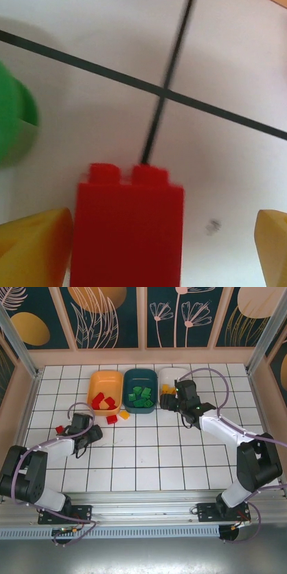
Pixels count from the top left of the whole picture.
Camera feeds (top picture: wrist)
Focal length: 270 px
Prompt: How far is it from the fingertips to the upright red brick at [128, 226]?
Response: 1.7 centimeters

